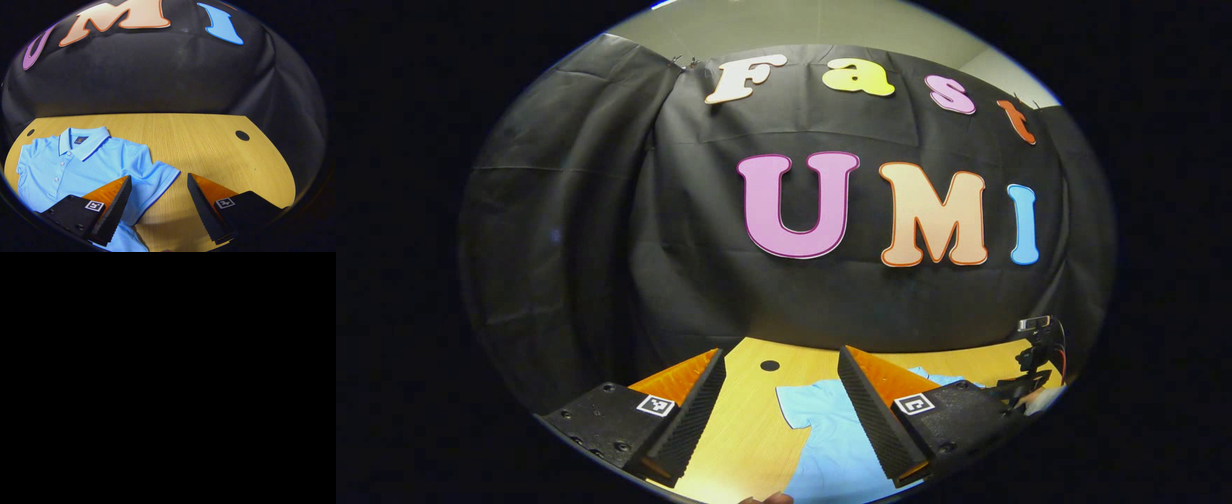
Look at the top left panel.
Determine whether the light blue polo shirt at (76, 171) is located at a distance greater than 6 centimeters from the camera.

yes

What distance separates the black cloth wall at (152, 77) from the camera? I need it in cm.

29.6 centimeters

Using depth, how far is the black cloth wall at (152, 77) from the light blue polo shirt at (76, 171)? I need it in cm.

33.7 centimeters

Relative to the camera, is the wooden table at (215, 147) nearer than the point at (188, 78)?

yes

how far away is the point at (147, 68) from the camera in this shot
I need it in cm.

27.7 centimeters

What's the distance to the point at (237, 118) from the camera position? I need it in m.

0.399 meters

